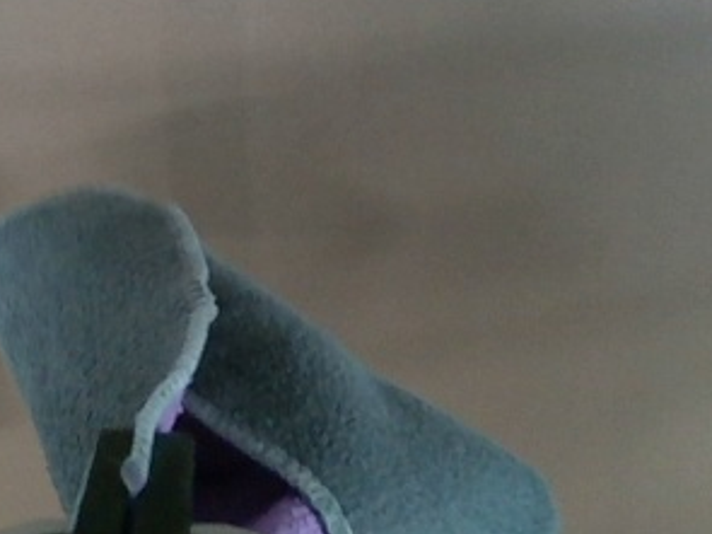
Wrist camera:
I want the depth gap: how far behind the surface at (x=146, y=465) is the surface at (x=92, y=100), in millimetres? Answer in JSON. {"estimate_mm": 227}
I want to know how far the surface at (x=148, y=151) is from the camera. I need it in millimetres. Answer in JSON. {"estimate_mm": 392}
How much distance separates the camera from the surface at (x=244, y=88), in millimetres? Answer in JSON. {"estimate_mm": 398}
Which of the surface at (x=433, y=8) and the surface at (x=322, y=409) is at the front, depth-wise? Answer in JSON. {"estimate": "surface at (x=322, y=409)"}
